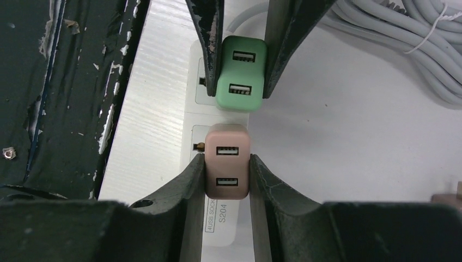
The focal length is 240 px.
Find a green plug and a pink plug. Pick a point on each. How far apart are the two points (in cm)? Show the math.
Green plug: at (241, 73), depth ≈ 12.7 cm
Pink plug: at (228, 169), depth ≈ 13.3 cm
Gap in the image plane ≈ 5.3 cm
Depth gap = 13.3 - 12.7 = 0.6 cm
Distance = √(gap in the image plane² + depth gap²) = √(5.3² + 0.6²) = 5.3 cm
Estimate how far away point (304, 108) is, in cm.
20.8
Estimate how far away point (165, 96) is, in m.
0.207
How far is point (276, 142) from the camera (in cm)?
21.2
